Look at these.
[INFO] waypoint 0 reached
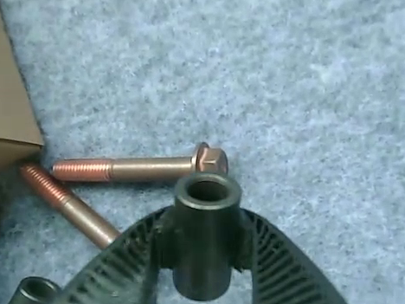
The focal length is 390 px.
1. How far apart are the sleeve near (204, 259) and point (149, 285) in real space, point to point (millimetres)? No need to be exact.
~22 millimetres
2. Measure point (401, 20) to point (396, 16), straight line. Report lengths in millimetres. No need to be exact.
~2 millimetres
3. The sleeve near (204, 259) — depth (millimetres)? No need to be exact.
~111 millimetres
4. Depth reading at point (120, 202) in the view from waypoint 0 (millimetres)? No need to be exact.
~168 millimetres
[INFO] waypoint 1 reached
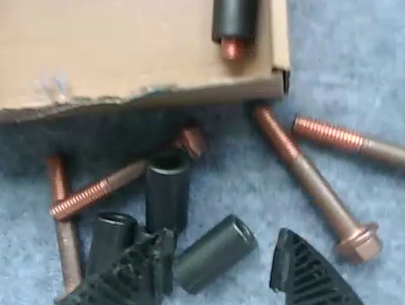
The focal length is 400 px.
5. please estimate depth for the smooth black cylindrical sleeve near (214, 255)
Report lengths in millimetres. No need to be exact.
~158 millimetres
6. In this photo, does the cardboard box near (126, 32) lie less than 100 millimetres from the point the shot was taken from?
nope
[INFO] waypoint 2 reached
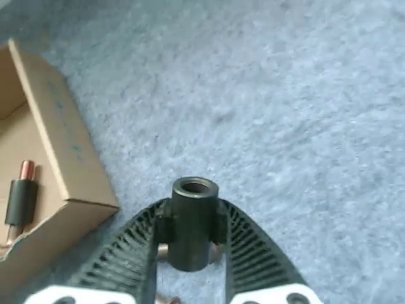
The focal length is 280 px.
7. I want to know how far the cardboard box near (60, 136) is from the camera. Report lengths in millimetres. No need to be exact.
~198 millimetres
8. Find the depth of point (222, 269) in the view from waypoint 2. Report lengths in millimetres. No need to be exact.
~175 millimetres
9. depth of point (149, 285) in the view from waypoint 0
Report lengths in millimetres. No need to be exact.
~94 millimetres
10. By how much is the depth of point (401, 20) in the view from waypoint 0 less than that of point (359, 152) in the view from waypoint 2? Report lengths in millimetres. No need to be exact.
26 millimetres
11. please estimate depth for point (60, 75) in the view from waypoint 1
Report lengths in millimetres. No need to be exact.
~190 millimetres
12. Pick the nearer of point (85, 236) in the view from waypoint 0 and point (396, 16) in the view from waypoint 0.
point (396, 16) in the view from waypoint 0
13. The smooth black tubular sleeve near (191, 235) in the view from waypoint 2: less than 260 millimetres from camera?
yep
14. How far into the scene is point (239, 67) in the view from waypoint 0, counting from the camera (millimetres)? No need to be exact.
~157 millimetres
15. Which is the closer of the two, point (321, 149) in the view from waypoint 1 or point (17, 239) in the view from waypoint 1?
point (321, 149) in the view from waypoint 1
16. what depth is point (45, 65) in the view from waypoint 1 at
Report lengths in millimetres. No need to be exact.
~192 millimetres
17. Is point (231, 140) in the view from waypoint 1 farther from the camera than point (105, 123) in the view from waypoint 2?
nope
